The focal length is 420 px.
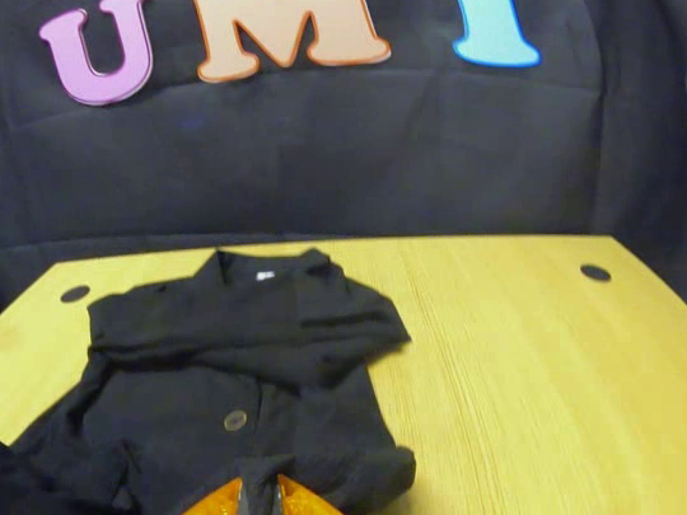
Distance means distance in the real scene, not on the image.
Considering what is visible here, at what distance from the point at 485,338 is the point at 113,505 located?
1.337 feet

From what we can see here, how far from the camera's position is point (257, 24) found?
26.34 inches

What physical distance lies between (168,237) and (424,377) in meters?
0.699

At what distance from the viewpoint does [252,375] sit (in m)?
0.372

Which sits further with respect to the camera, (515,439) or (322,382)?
(322,382)

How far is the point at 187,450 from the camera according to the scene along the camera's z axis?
28.2cm

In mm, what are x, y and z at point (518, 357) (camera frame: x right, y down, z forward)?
(193, 109, 414)

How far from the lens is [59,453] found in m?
0.256

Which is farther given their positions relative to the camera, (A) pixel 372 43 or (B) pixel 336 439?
(A) pixel 372 43

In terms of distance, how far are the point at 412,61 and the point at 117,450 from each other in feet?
2.637

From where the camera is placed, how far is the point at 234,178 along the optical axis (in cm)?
81.9

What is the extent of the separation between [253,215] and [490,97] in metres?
0.549

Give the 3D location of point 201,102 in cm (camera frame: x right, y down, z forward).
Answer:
(-25.4, -36.2, 75.3)

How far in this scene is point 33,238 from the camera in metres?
0.876

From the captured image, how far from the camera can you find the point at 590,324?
1.578 ft

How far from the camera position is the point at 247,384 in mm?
364

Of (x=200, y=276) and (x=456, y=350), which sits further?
(x=200, y=276)

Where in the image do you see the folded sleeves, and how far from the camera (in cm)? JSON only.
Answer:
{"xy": [267, 333], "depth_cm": 41.2}
